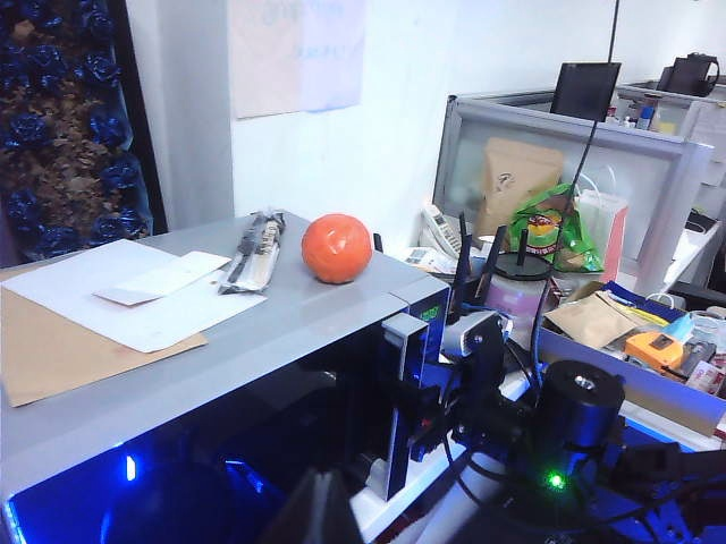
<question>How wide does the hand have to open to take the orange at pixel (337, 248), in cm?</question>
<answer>7.5 centimeters.</answer>
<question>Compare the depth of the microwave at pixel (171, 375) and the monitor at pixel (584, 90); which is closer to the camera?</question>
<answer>The microwave.</answer>
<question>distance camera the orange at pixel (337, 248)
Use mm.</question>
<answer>527 millimeters.</answer>
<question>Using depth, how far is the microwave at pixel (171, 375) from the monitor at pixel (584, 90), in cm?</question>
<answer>161.6 centimeters.</answer>
